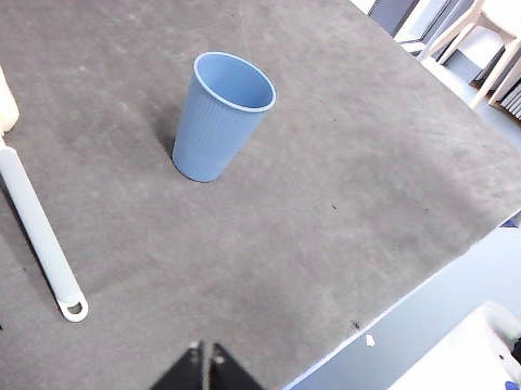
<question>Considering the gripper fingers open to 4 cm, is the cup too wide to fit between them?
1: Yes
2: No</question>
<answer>1</answer>
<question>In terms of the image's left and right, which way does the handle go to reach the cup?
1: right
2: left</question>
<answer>1</answer>
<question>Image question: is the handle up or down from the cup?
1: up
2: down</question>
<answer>2</answer>
